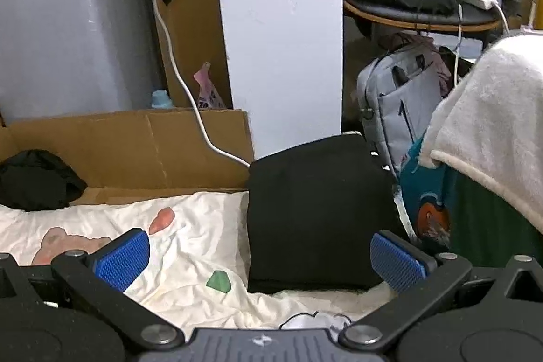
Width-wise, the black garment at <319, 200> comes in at 0.272m.
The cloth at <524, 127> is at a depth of 0.278m.
